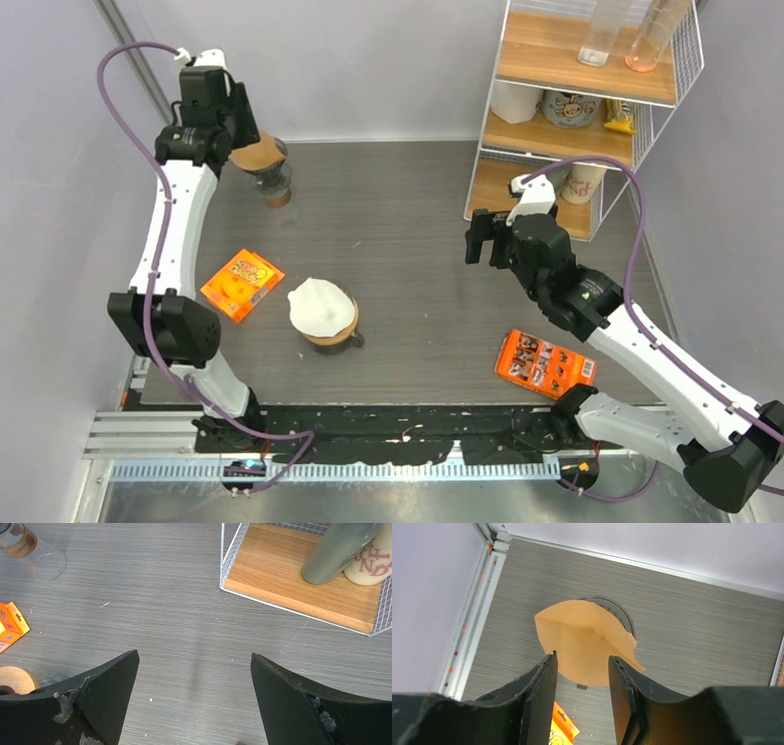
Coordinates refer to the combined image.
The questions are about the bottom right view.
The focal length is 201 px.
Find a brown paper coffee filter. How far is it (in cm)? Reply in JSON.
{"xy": [585, 638], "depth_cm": 21.6}
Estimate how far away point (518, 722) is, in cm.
6.1
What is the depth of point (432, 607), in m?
0.39
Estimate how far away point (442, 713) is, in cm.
3.3
